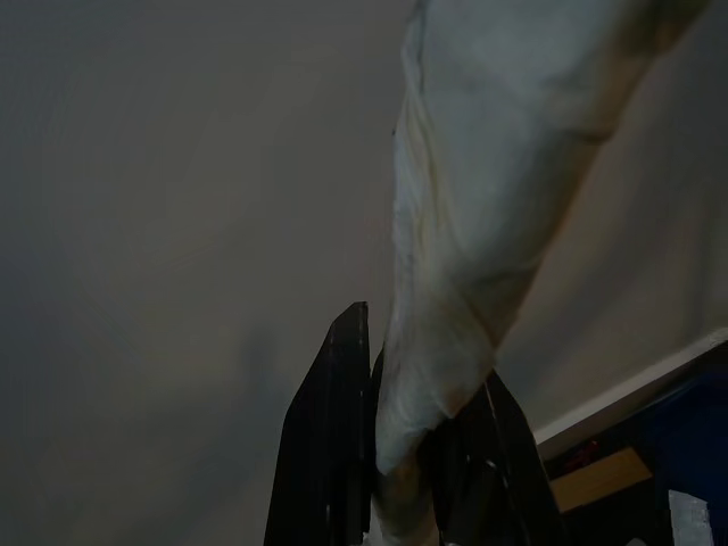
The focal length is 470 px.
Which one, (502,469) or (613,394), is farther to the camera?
(613,394)

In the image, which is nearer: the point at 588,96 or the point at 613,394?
the point at 588,96

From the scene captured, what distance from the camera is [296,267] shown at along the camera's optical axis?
13.36 inches

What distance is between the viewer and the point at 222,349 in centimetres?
36.7

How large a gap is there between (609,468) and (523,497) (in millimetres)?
706

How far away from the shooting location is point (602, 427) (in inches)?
24.79

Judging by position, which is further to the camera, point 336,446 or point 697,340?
point 697,340

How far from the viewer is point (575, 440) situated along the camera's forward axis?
0.631 meters

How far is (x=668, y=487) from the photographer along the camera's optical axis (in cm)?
60.8

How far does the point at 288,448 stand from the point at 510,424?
0.112ft

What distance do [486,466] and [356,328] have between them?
0.032m

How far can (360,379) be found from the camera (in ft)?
0.240

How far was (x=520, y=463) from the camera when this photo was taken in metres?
0.067

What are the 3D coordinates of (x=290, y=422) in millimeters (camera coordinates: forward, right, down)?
(72, -12, 24)

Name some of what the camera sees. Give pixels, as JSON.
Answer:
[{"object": "white broom handle", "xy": [478, 228]}]

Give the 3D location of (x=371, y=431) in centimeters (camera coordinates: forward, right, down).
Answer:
(6.9, 0.0, 2.4)

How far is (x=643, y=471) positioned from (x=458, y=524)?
2.320 feet

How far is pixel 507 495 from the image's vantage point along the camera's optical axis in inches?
2.47
